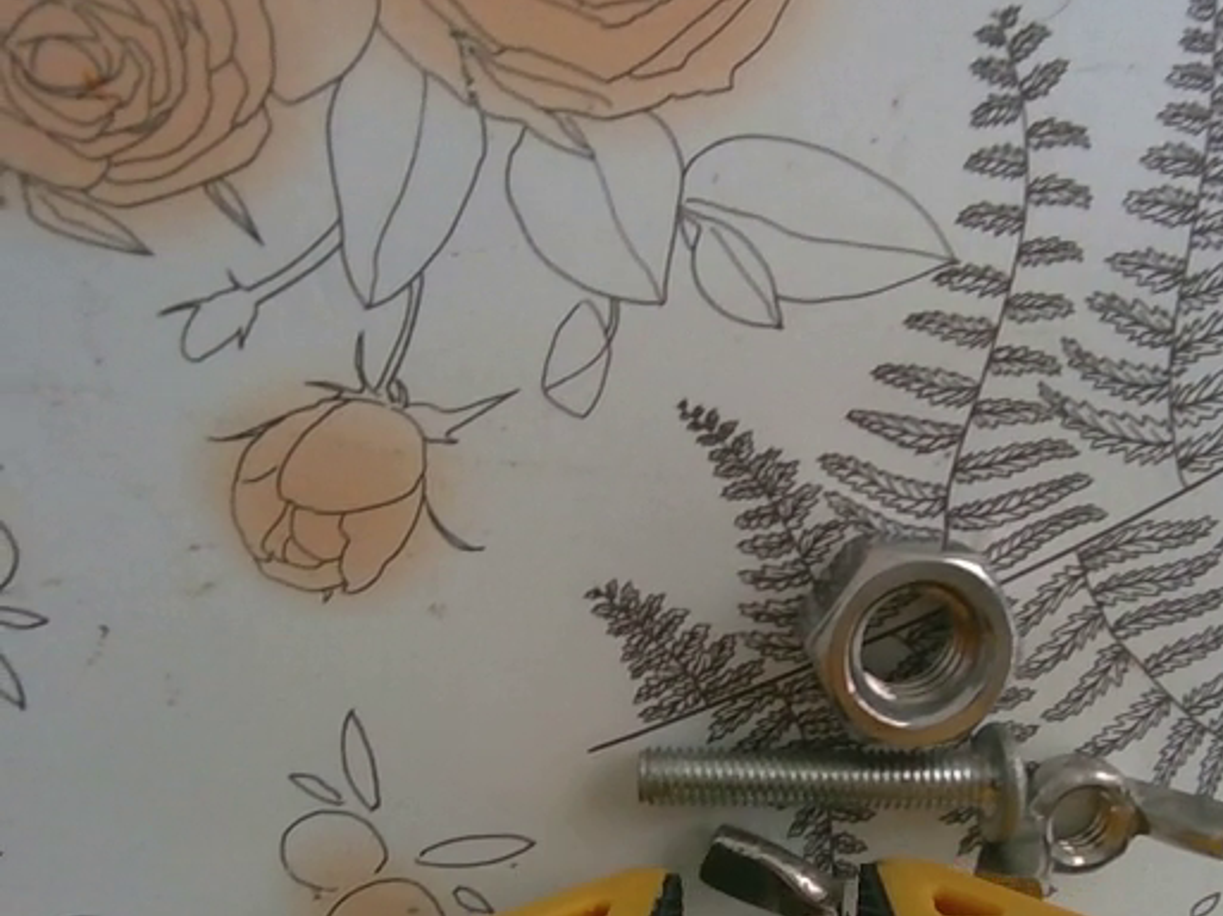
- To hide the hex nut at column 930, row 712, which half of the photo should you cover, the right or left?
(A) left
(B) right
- B
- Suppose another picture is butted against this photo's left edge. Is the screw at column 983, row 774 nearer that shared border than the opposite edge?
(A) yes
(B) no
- B
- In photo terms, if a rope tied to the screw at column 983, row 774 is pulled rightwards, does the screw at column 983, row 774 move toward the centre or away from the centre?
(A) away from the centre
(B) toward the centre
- A
